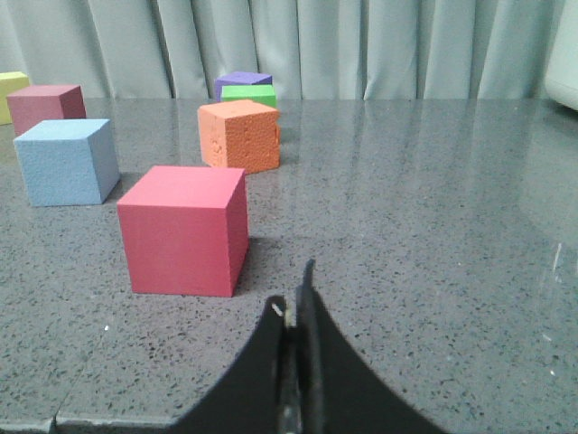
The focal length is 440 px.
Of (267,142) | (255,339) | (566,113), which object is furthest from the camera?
(566,113)

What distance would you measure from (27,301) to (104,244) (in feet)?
0.228

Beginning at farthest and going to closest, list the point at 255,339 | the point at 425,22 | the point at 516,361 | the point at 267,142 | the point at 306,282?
the point at 425,22
the point at 267,142
the point at 516,361
the point at 306,282
the point at 255,339

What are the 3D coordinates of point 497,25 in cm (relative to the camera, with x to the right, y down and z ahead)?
(32.5, -27.8, 69.1)

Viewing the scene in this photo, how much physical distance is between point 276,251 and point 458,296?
0.121 meters

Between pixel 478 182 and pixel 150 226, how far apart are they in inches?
12.31

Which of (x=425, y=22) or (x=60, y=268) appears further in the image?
(x=425, y=22)

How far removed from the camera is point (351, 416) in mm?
65

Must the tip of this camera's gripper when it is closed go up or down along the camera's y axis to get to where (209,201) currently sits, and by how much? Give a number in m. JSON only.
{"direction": "up", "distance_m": 0.035}

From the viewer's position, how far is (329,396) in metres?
0.071

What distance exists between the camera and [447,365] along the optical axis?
217mm

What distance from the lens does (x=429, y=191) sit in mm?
405

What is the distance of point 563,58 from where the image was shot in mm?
604

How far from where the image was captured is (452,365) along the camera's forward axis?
0.712 feet

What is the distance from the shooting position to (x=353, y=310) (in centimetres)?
25.4

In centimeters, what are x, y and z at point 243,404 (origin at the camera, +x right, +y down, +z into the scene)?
(-0.7, 3.0, 6.9)

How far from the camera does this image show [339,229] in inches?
13.47

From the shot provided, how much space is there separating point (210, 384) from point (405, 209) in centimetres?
22.7

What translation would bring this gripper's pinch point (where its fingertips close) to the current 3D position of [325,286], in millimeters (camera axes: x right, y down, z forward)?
(21, 17, 158)

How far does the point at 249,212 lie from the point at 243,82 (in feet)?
0.898

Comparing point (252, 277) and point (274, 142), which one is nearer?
point (252, 277)

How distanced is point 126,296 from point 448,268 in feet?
0.668

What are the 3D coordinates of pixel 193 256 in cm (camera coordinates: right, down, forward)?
(-5.3, 2.9, 25.6)

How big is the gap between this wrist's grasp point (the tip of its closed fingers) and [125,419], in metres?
0.120

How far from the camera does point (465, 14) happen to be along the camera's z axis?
0.689m

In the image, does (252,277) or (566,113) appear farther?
(566,113)

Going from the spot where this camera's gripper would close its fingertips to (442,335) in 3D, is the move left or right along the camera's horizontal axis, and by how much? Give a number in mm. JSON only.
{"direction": "right", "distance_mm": 79}
